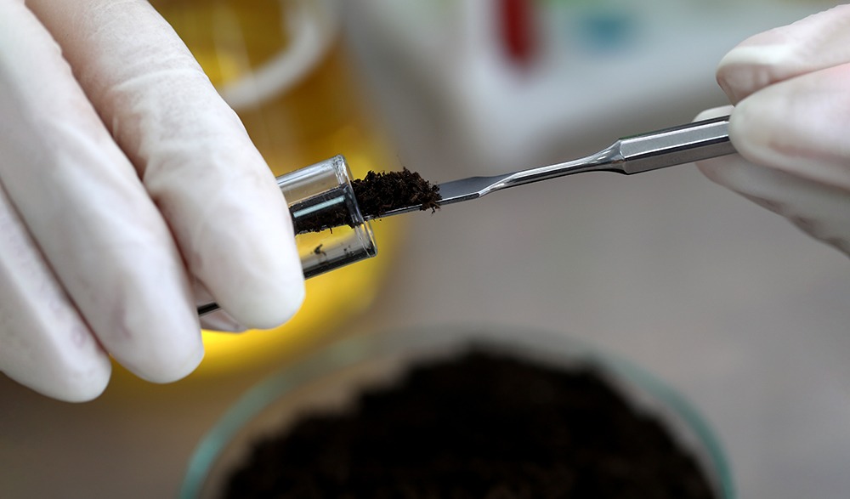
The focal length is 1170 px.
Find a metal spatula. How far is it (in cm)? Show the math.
Location: (607, 160)
Edge pixels: (380, 216), (727, 134)
Size in pixels = √((727 - 380)² + (216 - 134)²) = 357 px
True size ≈ 6.1 cm
Depth = focal length · true size / size in pixels = 1170 · 6.1 / 357 = 20.0 cm
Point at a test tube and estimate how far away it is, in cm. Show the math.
Location: (324, 218)
Edge pixels: (305, 276), (342, 157)
Size in pixels = √((342 - 305)² + (276 - 157)²) = 125 px
True size ≈ 2.2 cm
Depth = focal length · true size / size in pixels = 1170 · 2.2 / 125 = 20.6 cm
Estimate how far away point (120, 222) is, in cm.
18.8
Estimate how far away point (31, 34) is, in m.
0.195
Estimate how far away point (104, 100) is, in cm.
20.4
